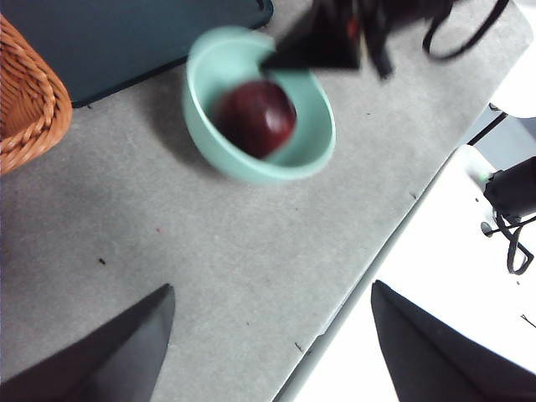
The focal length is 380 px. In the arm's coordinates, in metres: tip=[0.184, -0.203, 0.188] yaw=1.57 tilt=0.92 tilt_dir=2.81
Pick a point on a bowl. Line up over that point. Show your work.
Bowl: at (226, 58)
Spot straight below the gripper: (180, 352)
Error right in the image ≈ 0.000 m
Error up in the image ≈ 0.209 m
Image right, in the arm's axes = (cos(yaw), sin(yaw)) = (cos(1.57), sin(1.57)) = (0.001, 1.000)
Image up, in the arm's axes = (-sin(yaw), cos(yaw)) = (-1.000, 0.001)
Move = error right × image right + error up × image up = 0.000 × (0.001, 1.000) + 0.209 × (-1.000, 0.001) = (-0.209, 0.000) m
Target = tip + move = (0.184, -0.203) + (-0.209, 0.000) = (-0.025, -0.203) m
Length of the move = √((-0.209)² + 0.000²) = 0.209 m
Lined up before moving (within 0.02 m)? 0.209 ≥ 0.02, so no
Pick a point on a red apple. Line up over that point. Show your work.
Red apple: at (255, 113)
Spot straight below the gripper: (180, 352)
Error right in the image ≈ 0.024 m
Error up in the image ≈ 0.159 m
Image right, in the arm's axes = (cos(yaw), sin(yaw)) = (cos(1.57), sin(1.57)) = (0.001, 1.000)
Image up, in the arm's axes = (-sin(yaw), cos(yaw)) = (-1.000, 0.001)
Move = error right × image right + error up × image up = 0.024 × (0.001, 1.000) + 0.159 × (-1.000, 0.001) = (-0.159, 0.024) m
Target = tip + move = (0.184, -0.203) + (-0.159, 0.024) = (0.025, -0.179) m
Length of the move = √((-0.159)² + 0.024²) = 0.161 m
Lined up before moving (within 0.02 m)? 0.161 ≥ 0.02, so no
